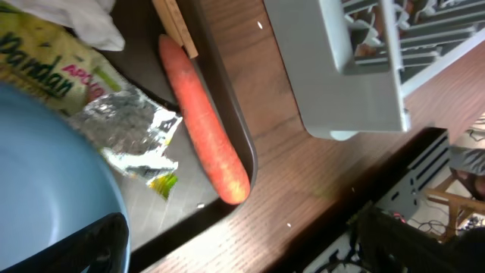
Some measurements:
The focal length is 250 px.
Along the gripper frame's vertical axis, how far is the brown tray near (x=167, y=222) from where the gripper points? Move 7.8 centimetres down.
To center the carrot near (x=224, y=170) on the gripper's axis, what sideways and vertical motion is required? Go 1.4 centimetres to the left and 3.1 centimetres down.
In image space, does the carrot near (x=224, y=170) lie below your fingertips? No.
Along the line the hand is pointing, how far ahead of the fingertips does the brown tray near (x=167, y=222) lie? Around 7.8 centimetres forward.
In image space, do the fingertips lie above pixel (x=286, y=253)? Yes.
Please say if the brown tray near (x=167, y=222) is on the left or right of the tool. Left, judging by the image.
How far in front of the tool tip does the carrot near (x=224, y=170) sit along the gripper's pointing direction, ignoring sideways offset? Something like 8.4 centimetres.
